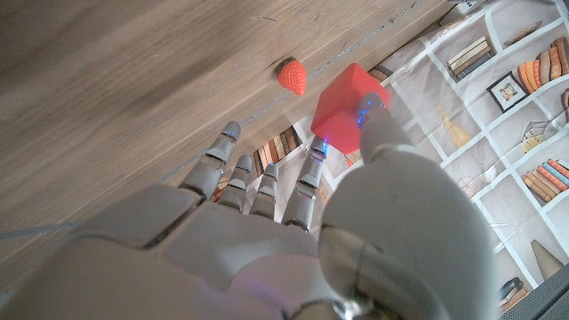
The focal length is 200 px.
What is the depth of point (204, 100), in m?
0.251
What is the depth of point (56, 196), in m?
0.232
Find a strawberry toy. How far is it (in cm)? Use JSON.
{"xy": [292, 77], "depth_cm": 28.4}
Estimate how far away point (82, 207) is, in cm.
28.7
